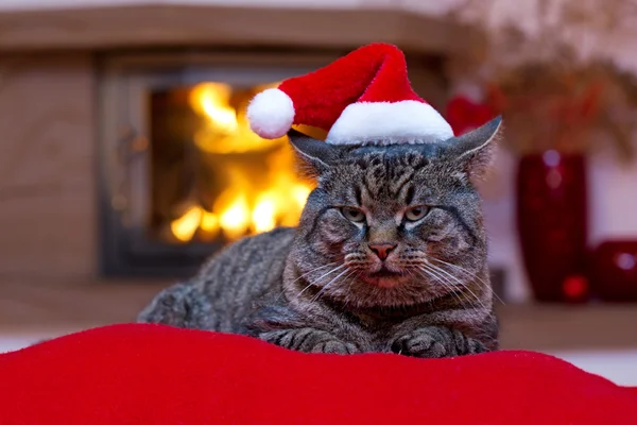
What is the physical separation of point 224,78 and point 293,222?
48cm

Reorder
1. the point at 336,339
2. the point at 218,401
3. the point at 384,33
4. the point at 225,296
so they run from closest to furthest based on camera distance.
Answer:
the point at 218,401, the point at 336,339, the point at 225,296, the point at 384,33

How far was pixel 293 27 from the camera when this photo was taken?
2.24 m

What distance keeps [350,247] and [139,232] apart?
1.53 meters

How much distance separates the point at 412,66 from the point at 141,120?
833mm

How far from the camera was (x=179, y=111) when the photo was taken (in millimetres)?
2398

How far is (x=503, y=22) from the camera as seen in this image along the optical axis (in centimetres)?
229

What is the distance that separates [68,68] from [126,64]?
0.20m

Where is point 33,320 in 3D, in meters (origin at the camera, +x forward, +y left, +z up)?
(2.25, 0.82, -0.31)

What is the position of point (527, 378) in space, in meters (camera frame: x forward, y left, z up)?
(0.74, -0.20, -0.16)

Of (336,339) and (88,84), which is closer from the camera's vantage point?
(336,339)

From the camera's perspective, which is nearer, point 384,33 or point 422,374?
point 422,374

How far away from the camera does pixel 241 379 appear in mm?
719

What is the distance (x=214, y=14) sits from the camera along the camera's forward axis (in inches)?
86.4

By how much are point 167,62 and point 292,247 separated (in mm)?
1422

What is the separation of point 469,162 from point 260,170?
4.74 feet

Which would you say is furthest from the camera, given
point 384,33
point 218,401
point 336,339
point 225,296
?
point 384,33

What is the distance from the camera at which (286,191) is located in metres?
2.38

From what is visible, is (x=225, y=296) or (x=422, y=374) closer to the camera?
(x=422, y=374)

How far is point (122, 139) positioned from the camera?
237 centimetres

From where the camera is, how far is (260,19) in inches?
87.4

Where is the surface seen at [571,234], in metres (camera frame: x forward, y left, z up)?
(2.31, -0.75, -0.06)

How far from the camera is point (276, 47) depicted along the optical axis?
7.68 feet
